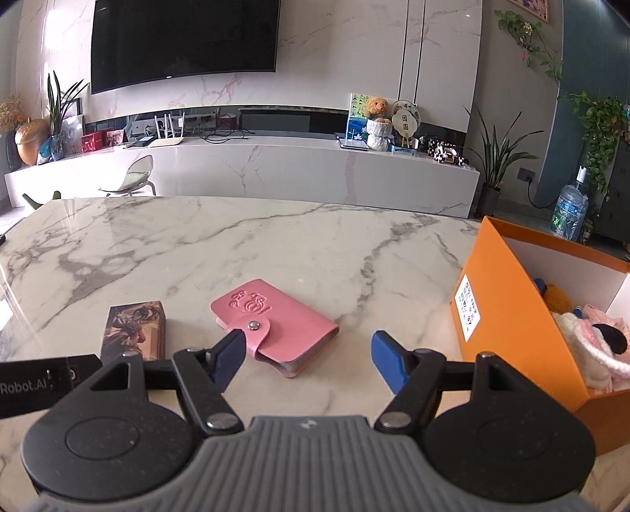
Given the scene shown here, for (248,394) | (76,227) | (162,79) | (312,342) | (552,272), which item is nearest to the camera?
(248,394)

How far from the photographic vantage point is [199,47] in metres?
1.17

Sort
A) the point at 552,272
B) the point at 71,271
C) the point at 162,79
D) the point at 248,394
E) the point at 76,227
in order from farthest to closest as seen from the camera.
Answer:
the point at 162,79
the point at 76,227
the point at 71,271
the point at 552,272
the point at 248,394

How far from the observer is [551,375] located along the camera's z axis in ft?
0.39

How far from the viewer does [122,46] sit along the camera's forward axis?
1088 mm

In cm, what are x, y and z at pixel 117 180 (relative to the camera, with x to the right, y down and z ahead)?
(-92.6, -40.7, 116.6)

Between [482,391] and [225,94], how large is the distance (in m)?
1.78

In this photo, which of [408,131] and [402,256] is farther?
[408,131]

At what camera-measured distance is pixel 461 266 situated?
1.283ft

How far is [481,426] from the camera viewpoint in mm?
49

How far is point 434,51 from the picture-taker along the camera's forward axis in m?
1.27

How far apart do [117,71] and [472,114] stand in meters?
2.18

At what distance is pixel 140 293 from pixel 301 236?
234mm

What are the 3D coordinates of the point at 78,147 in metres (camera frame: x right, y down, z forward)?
(-1.586, -0.810, 1.434)

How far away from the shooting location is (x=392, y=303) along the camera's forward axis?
317mm

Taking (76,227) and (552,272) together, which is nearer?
(552,272)

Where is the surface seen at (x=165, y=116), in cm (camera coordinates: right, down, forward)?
(-85.5, -88.0, 143.5)

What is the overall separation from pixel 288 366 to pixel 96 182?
186.1cm

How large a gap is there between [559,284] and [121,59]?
6.768 ft

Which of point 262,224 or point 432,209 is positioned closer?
point 262,224

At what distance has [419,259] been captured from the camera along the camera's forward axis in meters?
0.40

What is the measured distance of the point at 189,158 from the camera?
1.40m

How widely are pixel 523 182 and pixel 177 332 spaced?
236.6 cm
